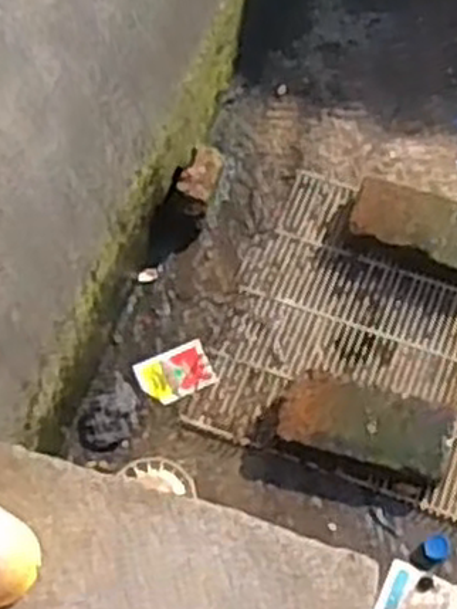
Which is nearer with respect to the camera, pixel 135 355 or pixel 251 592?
pixel 251 592

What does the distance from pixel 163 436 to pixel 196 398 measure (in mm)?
73

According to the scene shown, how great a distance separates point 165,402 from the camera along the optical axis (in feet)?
4.879

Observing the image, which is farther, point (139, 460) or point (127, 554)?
point (139, 460)

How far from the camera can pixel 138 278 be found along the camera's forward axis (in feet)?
5.114

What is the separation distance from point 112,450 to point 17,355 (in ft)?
0.896

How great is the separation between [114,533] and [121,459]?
51.7cm

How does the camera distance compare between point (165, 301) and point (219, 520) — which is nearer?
point (219, 520)

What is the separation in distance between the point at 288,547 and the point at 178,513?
107mm

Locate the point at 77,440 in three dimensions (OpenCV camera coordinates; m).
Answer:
(-0.213, 0.193, 1.458)

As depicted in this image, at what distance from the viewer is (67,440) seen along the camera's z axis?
1456 millimetres

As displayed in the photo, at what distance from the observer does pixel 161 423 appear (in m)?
1.474

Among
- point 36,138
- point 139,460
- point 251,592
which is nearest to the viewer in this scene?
point 251,592

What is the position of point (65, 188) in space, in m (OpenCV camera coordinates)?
(-0.191, -0.138, 1.205)

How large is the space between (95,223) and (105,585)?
22.85 inches

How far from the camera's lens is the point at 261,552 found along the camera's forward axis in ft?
3.015

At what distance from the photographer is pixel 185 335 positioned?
1534 millimetres

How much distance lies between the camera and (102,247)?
4.669ft

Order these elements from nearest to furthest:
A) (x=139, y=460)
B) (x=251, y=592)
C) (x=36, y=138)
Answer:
(x=251, y=592)
(x=36, y=138)
(x=139, y=460)

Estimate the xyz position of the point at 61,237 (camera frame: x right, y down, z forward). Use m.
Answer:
(-0.203, -0.082, 1.250)

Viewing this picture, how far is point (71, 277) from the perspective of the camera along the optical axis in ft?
4.365

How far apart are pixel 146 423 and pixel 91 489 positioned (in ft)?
1.717

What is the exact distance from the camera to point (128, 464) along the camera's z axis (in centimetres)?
143.4
